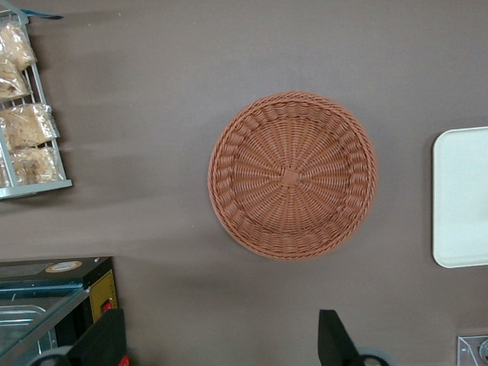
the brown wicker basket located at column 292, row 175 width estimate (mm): 294
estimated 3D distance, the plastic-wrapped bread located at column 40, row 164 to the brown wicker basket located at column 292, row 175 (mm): 465
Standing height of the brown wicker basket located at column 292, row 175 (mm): 59
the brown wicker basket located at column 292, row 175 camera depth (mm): 617
